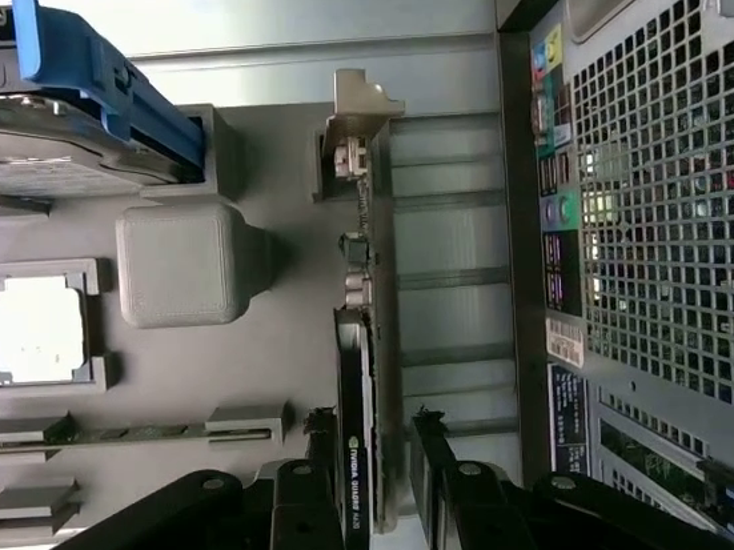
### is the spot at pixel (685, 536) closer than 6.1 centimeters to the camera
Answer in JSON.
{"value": false}

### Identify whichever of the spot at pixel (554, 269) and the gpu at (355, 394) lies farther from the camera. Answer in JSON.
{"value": "spot at pixel (554, 269)"}

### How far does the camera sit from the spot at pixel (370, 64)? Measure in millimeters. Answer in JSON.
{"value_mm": 262}

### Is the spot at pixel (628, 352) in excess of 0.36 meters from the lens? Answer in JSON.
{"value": false}

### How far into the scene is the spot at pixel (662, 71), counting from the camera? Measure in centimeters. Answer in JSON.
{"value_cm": 15.7}

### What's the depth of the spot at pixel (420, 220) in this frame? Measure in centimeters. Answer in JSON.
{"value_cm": 26.8}

